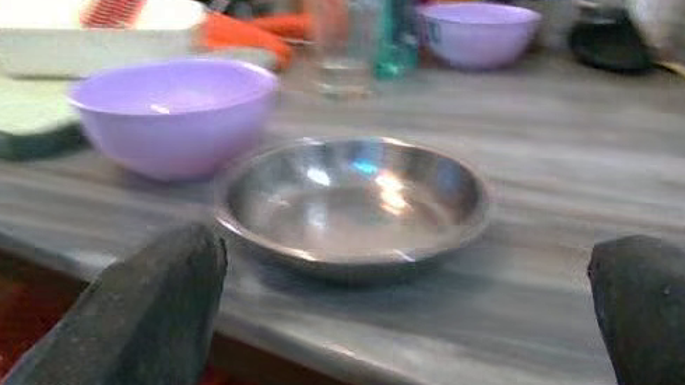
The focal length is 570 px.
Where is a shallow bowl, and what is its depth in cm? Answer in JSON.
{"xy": [352, 202], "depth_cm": 36.6}
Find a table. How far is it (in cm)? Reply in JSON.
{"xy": [541, 268], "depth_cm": 30.9}
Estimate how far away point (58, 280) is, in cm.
34.3
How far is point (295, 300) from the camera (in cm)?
28.5
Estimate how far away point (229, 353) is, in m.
0.29
